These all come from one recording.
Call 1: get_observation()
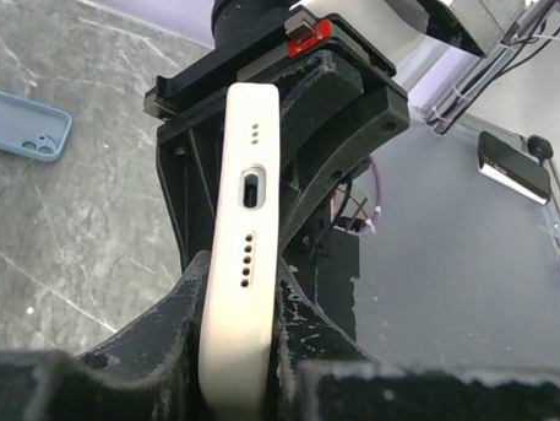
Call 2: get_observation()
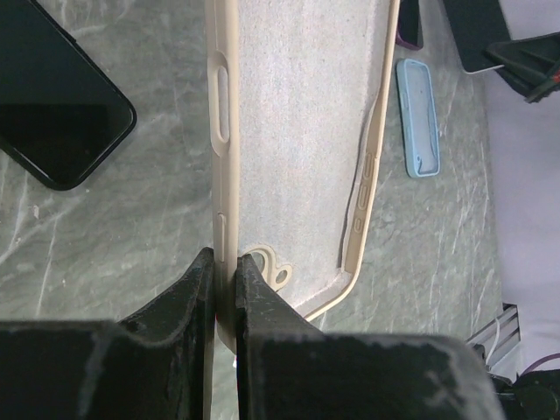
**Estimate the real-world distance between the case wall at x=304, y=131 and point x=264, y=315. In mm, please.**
70

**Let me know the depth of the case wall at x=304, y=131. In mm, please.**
130

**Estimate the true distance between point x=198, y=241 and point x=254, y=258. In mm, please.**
156

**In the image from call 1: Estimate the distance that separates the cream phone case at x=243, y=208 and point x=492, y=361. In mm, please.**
668

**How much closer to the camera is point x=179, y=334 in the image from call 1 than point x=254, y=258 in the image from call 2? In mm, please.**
50

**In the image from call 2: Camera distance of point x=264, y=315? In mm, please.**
83

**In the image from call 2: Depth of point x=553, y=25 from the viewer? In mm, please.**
688

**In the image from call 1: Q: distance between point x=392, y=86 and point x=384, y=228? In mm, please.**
534

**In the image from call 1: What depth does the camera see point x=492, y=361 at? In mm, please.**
679

